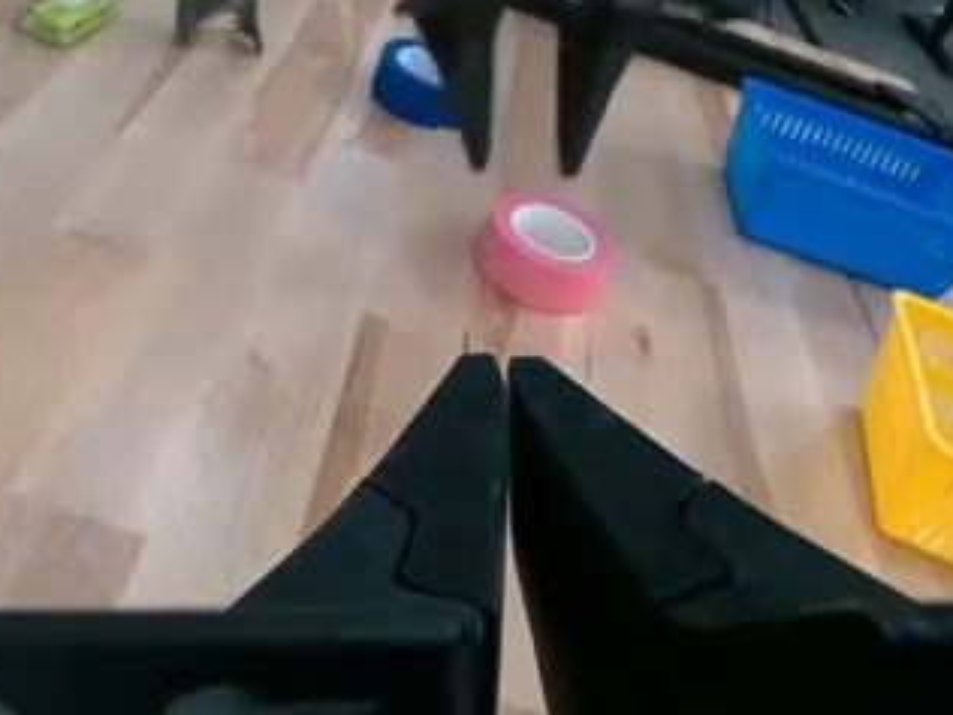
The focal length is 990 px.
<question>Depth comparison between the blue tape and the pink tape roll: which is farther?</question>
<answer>The blue tape</answer>
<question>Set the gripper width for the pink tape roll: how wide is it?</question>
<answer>61 millimeters</answer>
